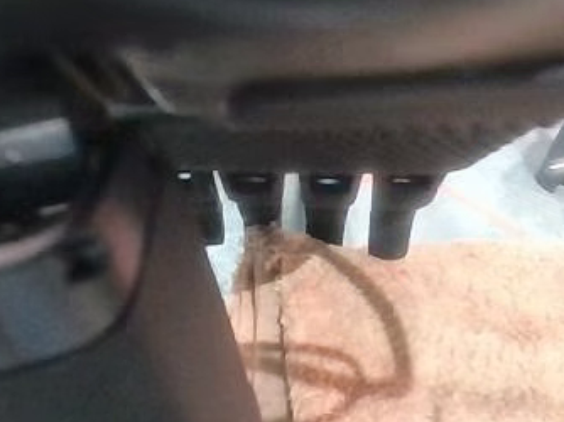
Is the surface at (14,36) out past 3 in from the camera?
no

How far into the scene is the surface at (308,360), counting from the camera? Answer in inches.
6.9

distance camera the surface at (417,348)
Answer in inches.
7.2

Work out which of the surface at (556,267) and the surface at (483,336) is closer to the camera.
surface at (483,336)

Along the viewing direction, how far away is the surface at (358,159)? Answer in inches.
3.1

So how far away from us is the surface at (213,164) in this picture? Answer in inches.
3.0

